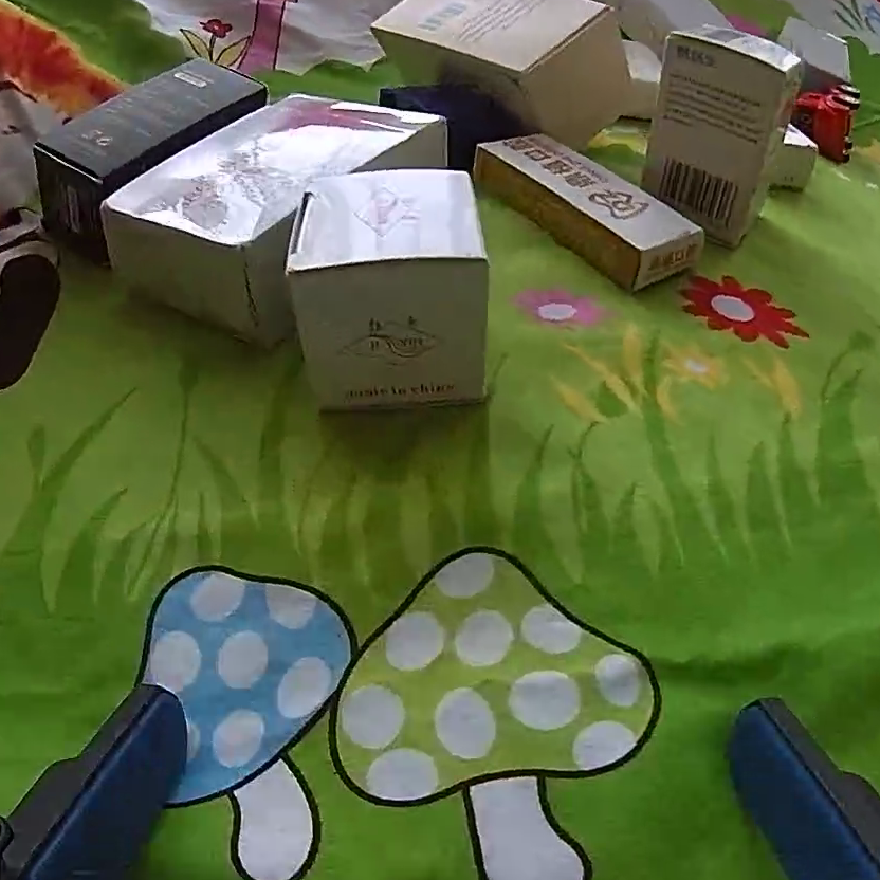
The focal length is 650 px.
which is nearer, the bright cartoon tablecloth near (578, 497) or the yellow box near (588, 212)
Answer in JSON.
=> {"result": "bright cartoon tablecloth"}
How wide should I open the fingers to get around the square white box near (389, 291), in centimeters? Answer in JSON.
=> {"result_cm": 4.0}
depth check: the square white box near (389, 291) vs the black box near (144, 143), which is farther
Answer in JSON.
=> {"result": "black box"}
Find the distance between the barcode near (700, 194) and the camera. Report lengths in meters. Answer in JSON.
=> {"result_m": 0.192}
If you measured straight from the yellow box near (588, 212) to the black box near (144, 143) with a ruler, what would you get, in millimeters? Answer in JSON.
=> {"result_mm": 143}
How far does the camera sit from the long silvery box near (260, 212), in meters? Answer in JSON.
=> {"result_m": 0.145}
